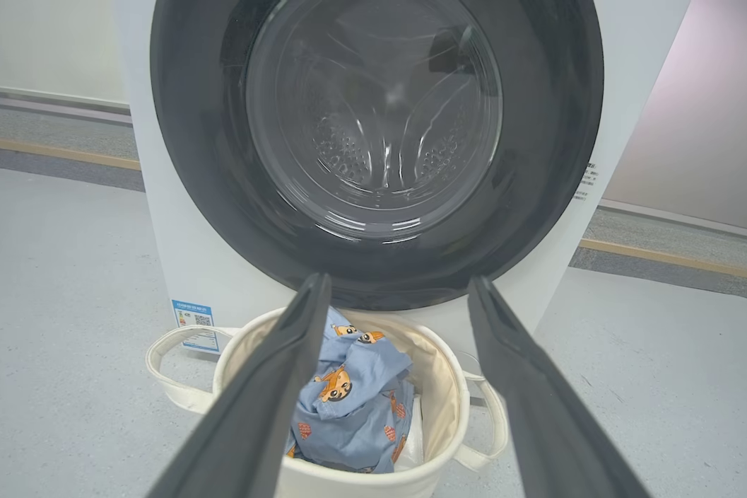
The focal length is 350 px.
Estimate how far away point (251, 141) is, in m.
0.45
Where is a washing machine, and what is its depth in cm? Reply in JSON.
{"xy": [381, 139], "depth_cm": 45.8}
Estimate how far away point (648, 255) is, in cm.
122.9
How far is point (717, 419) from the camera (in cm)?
75.4
